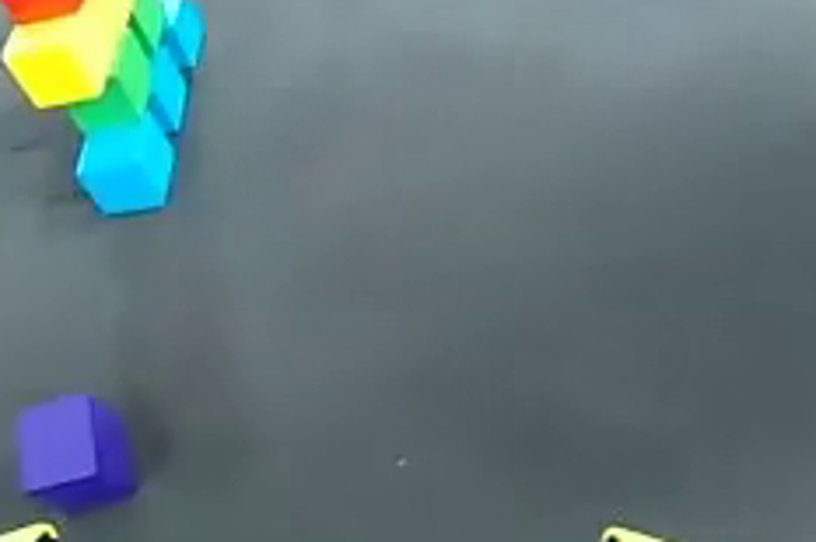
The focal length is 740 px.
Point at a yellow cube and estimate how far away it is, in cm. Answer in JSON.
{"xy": [61, 61], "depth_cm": 25.2}
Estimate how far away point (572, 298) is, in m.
0.25
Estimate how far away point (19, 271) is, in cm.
31.4
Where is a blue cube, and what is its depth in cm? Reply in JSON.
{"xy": [124, 169], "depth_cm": 29.4}
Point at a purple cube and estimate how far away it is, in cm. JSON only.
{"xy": [75, 463], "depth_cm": 22.7}
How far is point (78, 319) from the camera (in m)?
0.29
